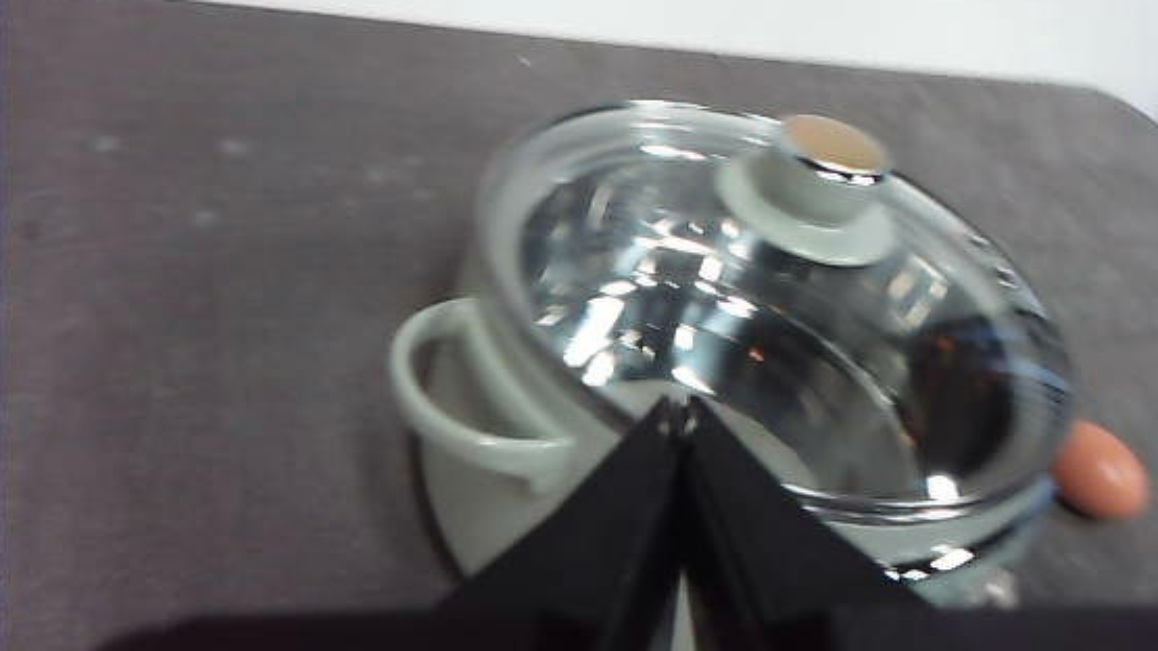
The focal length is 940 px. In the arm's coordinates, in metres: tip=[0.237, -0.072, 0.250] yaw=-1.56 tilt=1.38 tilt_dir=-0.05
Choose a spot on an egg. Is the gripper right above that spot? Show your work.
Egg: pixel (1102, 476)
Spot straight below the gripper: below the picture
Offset right in the picture ≈ 0.287 m
Offset up in the picture ≈ 0.257 m
Picture right, in the arm's axes = (cos(yaw), sin(yaw)) = (cos(-1.56), sin(-1.56)) = (0.011, -1.000)
Picture up, in the arm's axes = (-sin(yaw), cos(yaw)) = (1.000, 0.011)
Move = offset right × picture right + offset up × picture up = 0.287 × (0.011, -1.000) + 0.257 × (1.000, 0.011) = (0.260, -0.284) m
Target = tip + move = (0.237, -0.072) + (0.260, -0.284) = (0.497, -0.356) m
Distance to move = √(0.260² + (-0.284)²) = 0.385 m
Lined up (within 0.02 m)? 0.385 ≥ 0.02, so no
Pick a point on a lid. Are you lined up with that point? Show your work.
Lid: pixel (666, 286)
Spot straight below the gripper: below the picture
Offset right in the picture ≈ 0.041 m
Offset up in the picture ≈ 0.276 m
Picture right, in the arm's axes = (cos(yaw), sin(yaw)) = (cos(-1.56), sin(-1.56)) = (0.011, -1.000)
Picture up, in the arm's axes = (-sin(yaw), cos(yaw)) = (1.000, 0.011)
Move = offset right × picture right + offset up × picture up = 0.041 × (0.011, -1.000) + 0.276 × (1.000, 0.011) = (0.276, -0.038) m
Target = tip + move = (0.237, -0.072) + (0.276, -0.038) = (0.513, -0.110) m
Distance to move = √(0.276² + (-0.038)²) = 0.279 m
Lined up (within 0.02 m)? 0.279 ≥ 0.02, so no
